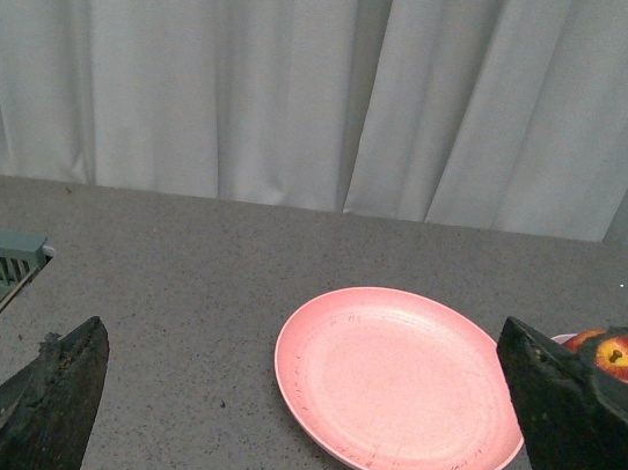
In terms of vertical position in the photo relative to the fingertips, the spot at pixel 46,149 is further up.
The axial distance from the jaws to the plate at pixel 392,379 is 0.241 meters.
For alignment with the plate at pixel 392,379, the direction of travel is right.
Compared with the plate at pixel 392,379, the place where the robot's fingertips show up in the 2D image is higher.
